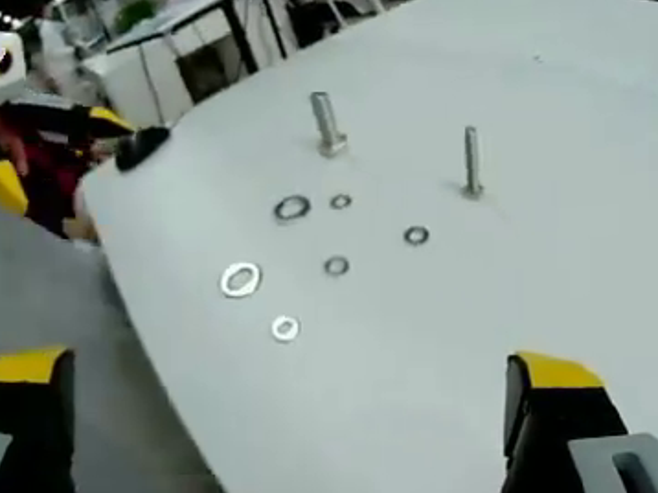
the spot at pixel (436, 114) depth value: 412 mm
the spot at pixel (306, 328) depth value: 255 mm
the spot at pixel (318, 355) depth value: 237 mm
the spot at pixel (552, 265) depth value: 233 mm
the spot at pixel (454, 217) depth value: 292 mm
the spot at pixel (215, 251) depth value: 336 mm
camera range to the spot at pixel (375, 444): 187 mm
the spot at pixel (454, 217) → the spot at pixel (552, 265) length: 87 mm
